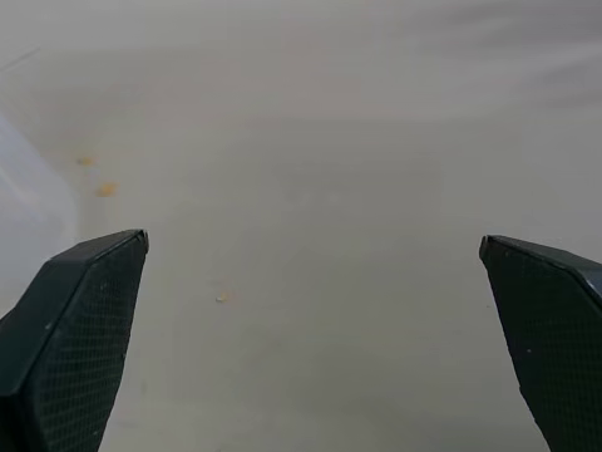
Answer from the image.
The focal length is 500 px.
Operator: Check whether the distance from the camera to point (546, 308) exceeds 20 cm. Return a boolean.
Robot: false
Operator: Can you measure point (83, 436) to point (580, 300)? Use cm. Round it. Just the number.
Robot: 7
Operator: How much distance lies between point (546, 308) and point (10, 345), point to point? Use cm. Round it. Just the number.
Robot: 8
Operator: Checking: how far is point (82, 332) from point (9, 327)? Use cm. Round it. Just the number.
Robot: 1
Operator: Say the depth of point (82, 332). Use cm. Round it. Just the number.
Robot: 7
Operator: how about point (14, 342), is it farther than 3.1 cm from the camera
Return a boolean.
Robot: true
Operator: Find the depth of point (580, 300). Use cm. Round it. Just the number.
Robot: 7
